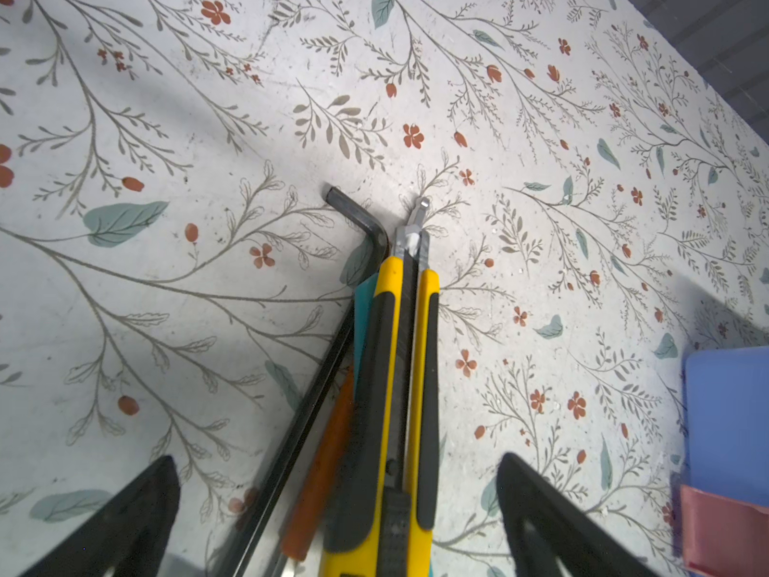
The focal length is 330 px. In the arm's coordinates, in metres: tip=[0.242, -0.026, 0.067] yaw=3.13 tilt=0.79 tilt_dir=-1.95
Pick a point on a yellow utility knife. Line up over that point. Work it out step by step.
Yellow utility knife: pixel (379, 535)
Where the gripper would land: (291, 443)
Error right in the picture ~ 0.023 m
Error up in the picture ~ -0.025 m
Picture right, in the arm's axes = (cos(yaw), sin(yaw)) = (cos(3.13), sin(3.13)) = (-1.000, 0.012)
Picture up, in the arm's axes = (-sin(yaw), cos(yaw)) = (-0.012, -1.000)
Move = error right * picture right + error up * picture up = 0.023 * (-1.000, 0.012) + (-0.025) * (-0.012, -1.000) = (-0.023, 0.025) m
New position = tip + move = (0.242, -0.026) + (-0.023, 0.025) = (0.219, -0.001) m
Length of the move = sqrt((-0.023)**2 + 0.025**2) = 0.034 m
Lined up already (within 0.02 m)? 0.034 >= 0.02, so no
